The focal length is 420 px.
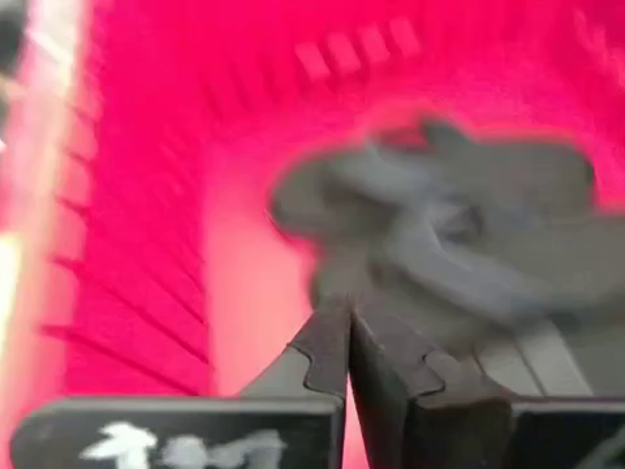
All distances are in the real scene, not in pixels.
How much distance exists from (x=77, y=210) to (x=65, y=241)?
0.02 meters

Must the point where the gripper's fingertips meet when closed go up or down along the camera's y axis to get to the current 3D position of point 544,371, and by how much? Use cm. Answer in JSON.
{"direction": "down", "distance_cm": 6.7}

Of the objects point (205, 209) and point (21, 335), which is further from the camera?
point (205, 209)

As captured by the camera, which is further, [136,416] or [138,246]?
[138,246]

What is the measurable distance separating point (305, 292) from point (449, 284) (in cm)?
12.1

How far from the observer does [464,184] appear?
35.7 centimetres

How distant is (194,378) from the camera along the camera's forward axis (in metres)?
0.28

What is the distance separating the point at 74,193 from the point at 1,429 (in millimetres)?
111

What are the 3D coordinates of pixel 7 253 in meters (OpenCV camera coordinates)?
(-0.126, 0.008, 0.169)

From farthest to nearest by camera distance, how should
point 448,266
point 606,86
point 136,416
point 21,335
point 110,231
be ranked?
1. point 606,86
2. point 448,266
3. point 110,231
4. point 21,335
5. point 136,416

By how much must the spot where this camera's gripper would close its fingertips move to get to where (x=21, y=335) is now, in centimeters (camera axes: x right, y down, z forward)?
(-11.8, 1.9, 4.6)

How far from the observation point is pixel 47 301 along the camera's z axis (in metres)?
0.17

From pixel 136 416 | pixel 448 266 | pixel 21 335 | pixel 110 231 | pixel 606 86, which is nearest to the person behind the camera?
pixel 136 416

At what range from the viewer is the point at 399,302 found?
1.052 feet

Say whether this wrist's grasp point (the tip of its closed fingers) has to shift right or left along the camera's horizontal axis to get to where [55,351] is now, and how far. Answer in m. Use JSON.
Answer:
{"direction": "left", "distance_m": 0.109}

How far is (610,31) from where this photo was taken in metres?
0.36

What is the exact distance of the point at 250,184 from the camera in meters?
0.43

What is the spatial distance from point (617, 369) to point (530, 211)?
0.13 m

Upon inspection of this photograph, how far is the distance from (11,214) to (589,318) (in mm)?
350

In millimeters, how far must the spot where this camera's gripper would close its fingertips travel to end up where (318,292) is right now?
237

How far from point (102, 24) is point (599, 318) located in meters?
0.41

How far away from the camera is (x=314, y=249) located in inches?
14.88

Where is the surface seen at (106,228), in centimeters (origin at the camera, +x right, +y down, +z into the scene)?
(-11.2, -0.3, 22.5)

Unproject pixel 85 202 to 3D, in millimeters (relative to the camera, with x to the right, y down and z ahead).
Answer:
(-117, -16, 212)

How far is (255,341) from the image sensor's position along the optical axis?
13.60 inches

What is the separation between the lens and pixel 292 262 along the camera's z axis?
0.38m
